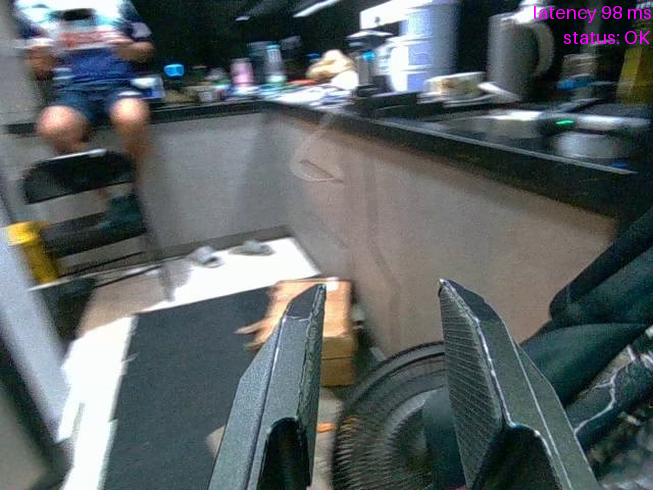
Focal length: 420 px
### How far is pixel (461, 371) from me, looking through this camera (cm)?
Close to 8.9 centimeters.

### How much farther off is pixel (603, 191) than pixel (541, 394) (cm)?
Approximately 45.2 centimeters.

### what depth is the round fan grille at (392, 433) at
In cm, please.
It's roughly 56.2 centimeters from the lens.

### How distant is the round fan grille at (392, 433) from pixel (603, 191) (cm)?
About 41.8 centimeters, straight-line.

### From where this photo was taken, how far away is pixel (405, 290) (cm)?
Looks like 110.0 centimeters.

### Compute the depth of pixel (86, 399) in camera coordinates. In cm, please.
122.1 centimeters from the camera.

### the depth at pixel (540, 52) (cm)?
That's 91.4 centimeters.

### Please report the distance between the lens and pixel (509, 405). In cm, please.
It's about 6.9 centimeters away.

